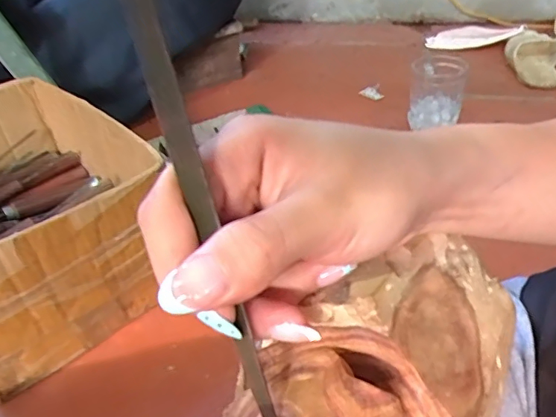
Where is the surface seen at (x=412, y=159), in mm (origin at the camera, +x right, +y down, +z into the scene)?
(51, -18, 191)

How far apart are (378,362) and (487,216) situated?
0.316ft

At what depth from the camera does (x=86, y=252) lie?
1.488 ft

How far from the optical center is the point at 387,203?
17.7cm

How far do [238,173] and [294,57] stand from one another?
989 millimetres

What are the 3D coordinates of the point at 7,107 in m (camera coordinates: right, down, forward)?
(-0.340, -0.127, 0.662)

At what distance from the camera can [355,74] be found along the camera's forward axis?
1.007m

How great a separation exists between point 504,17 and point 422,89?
2.043ft

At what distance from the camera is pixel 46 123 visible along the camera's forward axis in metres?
0.696

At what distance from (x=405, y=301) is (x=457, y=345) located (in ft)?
0.095

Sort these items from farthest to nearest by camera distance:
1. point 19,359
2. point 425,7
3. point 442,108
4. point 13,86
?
point 425,7 > point 442,108 > point 13,86 > point 19,359

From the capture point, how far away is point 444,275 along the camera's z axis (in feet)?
0.725

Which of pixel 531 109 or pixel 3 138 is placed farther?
pixel 531 109

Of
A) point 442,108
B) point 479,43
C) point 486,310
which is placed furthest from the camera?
point 479,43

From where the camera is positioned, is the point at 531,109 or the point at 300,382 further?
the point at 531,109

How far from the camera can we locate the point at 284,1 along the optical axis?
129.2 cm

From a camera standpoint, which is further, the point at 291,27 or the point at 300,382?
the point at 291,27

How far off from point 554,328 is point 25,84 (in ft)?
2.140

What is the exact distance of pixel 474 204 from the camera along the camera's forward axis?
0.727 ft

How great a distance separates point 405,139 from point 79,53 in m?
0.749

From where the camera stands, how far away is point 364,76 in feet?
3.257

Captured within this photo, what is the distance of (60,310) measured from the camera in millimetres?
461

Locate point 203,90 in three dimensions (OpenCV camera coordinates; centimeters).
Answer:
(-14.1, -22.5, 99.5)
